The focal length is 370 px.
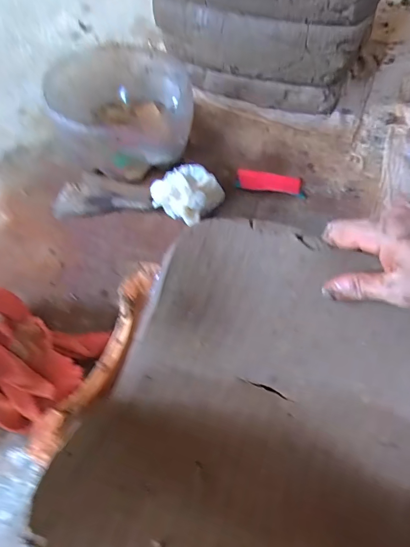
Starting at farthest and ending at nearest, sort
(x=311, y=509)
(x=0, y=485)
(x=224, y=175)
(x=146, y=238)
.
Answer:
(x=224, y=175)
(x=146, y=238)
(x=0, y=485)
(x=311, y=509)

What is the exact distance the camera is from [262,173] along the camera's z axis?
65.2 cm

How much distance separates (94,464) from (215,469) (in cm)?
10.4

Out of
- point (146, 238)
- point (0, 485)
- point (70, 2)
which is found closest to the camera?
point (0, 485)

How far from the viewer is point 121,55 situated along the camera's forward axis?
669 mm

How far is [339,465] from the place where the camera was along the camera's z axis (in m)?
0.352

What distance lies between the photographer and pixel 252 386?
0.384 meters

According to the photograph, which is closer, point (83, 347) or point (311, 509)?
point (311, 509)

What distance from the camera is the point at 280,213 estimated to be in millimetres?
627

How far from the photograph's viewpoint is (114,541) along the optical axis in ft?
0.763

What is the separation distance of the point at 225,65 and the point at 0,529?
811 mm

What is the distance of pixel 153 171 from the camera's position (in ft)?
2.127

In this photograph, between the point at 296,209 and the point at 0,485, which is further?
the point at 296,209

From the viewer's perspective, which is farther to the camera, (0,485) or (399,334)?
(0,485)

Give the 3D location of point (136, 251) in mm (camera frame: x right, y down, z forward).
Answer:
(-108, -35, 575)

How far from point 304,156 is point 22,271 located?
0.533 meters

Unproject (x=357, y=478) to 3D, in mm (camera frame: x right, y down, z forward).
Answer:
(145, 194, 346)

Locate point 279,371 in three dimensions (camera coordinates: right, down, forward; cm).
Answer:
(7.7, 10.1, 37.4)

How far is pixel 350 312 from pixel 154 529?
23.6cm

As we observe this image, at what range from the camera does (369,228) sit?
0.289m

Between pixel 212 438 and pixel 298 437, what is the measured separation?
0.087 meters

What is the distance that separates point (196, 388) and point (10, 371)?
19.7 centimetres

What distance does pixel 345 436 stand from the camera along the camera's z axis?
362 mm
